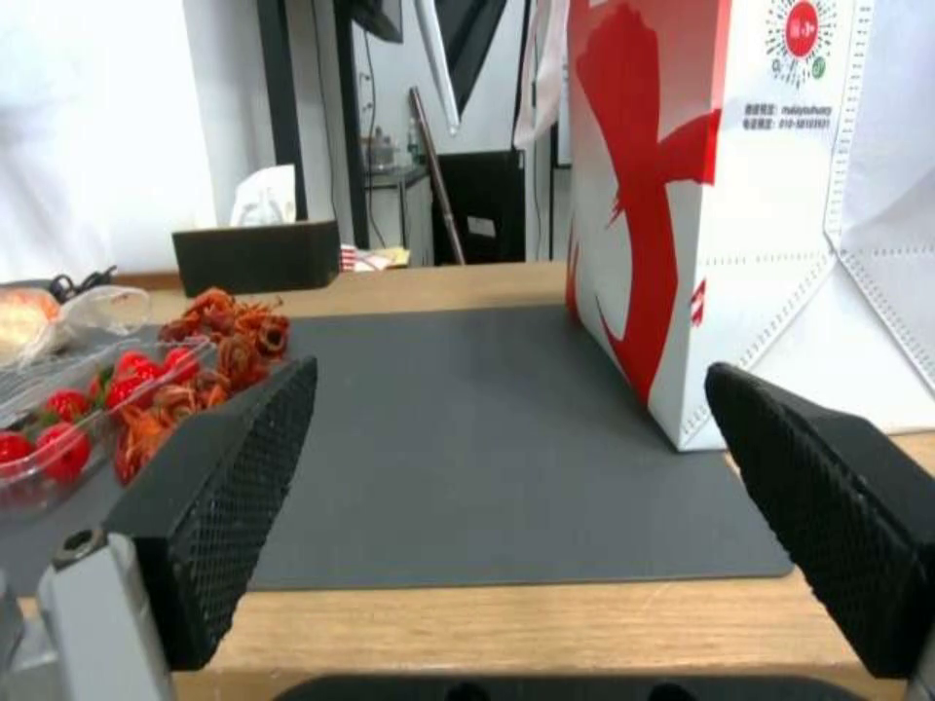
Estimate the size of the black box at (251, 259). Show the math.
Physical size ~ 24.6 cm
Endpoints: (178, 264), (339, 253)
Size in the image = sqrt((339 - 178)**2 + (264 - 253)**2) = 161 px
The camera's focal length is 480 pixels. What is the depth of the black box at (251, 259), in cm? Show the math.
Distance from the camera = focal length * physical size / size in the image = 480 * 24.6 / 161 = 73.3 cm
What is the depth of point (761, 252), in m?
0.293
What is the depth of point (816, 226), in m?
0.294
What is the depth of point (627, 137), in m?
0.339
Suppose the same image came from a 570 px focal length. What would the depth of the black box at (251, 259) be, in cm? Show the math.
Distance from the camera = focal length * physical size / size in the image = 570 * 24.6 / 161 = 87.1 cm
